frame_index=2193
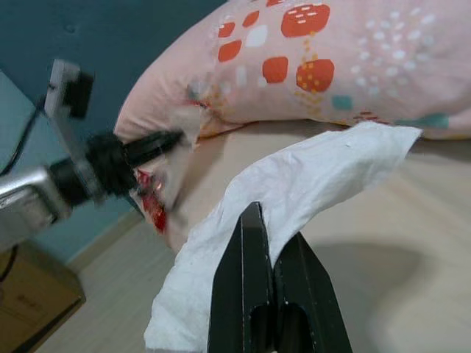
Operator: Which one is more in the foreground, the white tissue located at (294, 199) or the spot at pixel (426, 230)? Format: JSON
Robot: {"result": "white tissue located at (294, 199)"}
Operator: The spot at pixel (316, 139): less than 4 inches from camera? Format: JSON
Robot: {"result": false}
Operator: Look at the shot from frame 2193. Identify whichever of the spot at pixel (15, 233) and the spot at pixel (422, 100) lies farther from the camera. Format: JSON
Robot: {"result": "spot at pixel (15, 233)"}
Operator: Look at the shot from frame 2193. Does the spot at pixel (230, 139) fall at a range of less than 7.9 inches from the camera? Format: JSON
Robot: {"result": false}
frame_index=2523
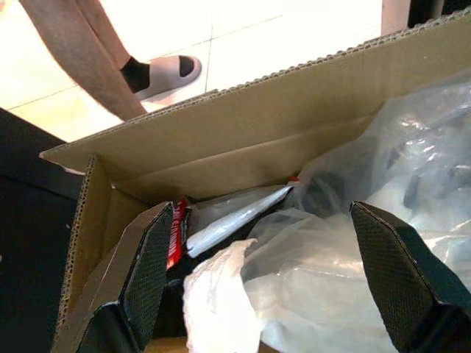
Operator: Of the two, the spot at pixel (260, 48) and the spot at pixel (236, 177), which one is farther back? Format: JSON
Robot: {"result": "spot at pixel (260, 48)"}
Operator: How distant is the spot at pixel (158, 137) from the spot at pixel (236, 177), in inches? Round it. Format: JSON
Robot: {"result_in": 4}
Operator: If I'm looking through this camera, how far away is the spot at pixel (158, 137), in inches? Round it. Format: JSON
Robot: {"result_in": 10}
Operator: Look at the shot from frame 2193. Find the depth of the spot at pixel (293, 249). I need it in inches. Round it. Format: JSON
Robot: {"result_in": 3}
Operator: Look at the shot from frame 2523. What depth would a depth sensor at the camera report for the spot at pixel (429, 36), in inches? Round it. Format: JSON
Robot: {"result_in": 6}
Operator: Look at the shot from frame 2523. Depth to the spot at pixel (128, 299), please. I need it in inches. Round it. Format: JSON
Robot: {"result_in": 3}
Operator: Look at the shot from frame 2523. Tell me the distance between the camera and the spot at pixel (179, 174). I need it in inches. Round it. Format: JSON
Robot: {"result_in": 13}
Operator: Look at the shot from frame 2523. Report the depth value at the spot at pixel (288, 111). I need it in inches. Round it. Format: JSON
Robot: {"result_in": 9}
